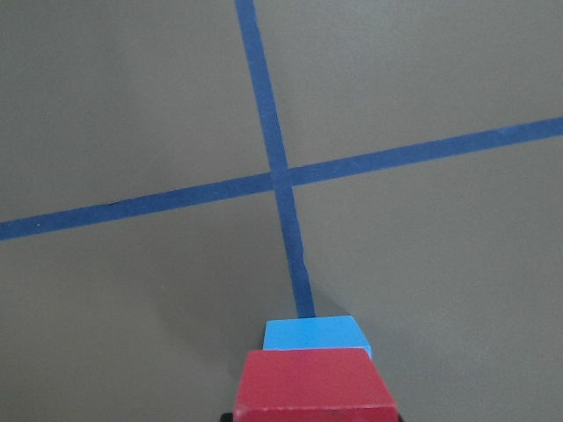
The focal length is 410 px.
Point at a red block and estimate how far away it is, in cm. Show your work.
Position in the image: (313, 384)
Edges: (239, 385), (384, 385)
Apparent size = 384 - 239 = 145 px
Physical size ≈ 4.8 cm
Distance = focal length * physical size / apparent size = 410 * 4.8 / 145 = 13.6 cm
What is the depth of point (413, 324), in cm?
22.7
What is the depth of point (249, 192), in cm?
22.5
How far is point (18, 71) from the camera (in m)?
0.223
